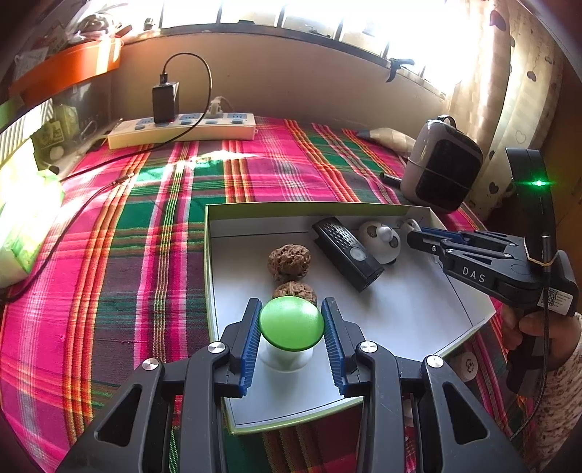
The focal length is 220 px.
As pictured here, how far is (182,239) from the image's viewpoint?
17.3 centimetres

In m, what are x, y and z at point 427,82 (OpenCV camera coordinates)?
(0.407, -0.491, 0.434)

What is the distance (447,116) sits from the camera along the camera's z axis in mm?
239

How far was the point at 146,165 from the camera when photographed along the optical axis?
0.236 meters

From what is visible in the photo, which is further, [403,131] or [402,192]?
[403,131]

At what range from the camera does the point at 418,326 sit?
0.162 metres

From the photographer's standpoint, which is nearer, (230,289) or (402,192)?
(230,289)

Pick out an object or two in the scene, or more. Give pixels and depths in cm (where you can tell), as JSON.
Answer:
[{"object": "curtain", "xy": [509, 91]}, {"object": "power strip", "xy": [181, 129], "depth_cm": 27.8}]

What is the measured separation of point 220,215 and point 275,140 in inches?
9.35

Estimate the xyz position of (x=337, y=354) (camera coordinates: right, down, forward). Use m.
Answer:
(0.017, 0.040, 0.076)

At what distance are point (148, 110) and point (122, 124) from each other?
152mm

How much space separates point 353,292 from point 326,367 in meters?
0.066

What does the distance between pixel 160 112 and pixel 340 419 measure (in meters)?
0.428

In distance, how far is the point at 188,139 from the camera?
11.48 inches

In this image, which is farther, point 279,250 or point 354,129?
point 354,129

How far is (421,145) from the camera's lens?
0.243 metres

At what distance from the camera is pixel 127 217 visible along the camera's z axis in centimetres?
17.4

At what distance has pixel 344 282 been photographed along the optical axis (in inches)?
6.95
